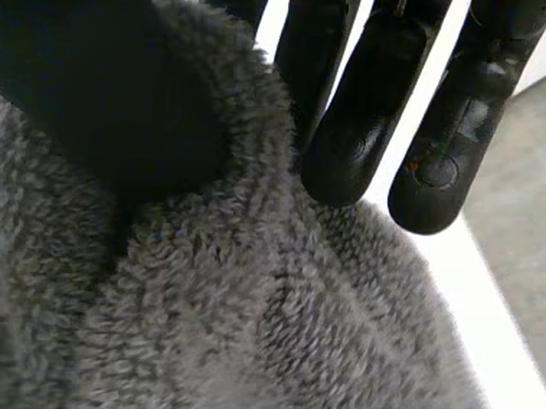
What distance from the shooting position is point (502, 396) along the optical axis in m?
0.530

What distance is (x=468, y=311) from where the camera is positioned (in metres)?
0.592

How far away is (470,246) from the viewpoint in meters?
0.763

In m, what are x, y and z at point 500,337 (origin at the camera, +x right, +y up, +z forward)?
(0.253, -0.149, 0.637)

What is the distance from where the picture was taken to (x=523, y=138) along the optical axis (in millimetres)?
829

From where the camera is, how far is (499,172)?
0.831 metres

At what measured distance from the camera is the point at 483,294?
0.678 m

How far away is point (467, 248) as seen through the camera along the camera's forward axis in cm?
74.3

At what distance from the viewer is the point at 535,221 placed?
2.508ft

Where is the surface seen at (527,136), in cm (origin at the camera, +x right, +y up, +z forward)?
(36.4, 9.8, 82.6)

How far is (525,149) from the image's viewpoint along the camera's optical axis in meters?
0.820
